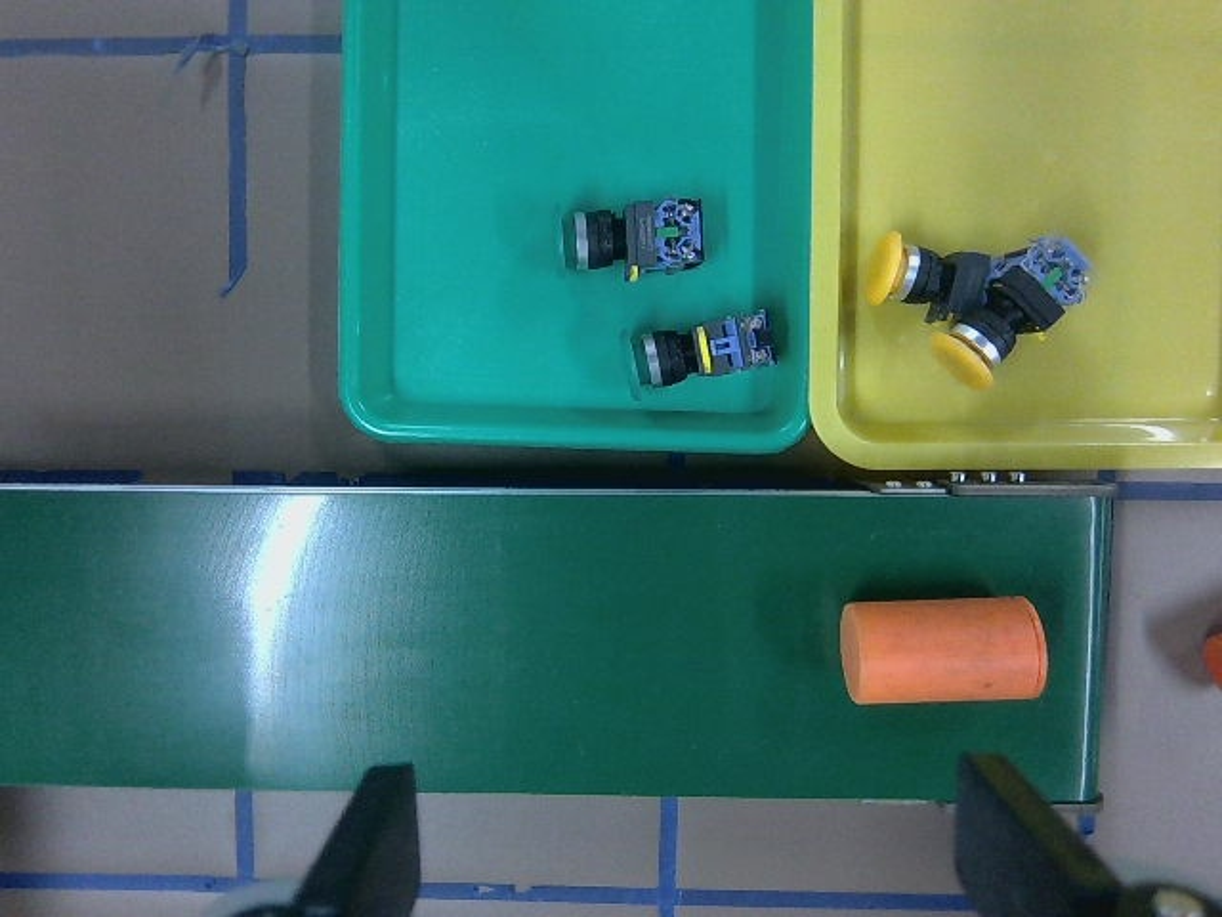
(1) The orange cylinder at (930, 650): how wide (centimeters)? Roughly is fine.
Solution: 5
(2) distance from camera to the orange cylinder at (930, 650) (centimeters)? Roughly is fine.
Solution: 40
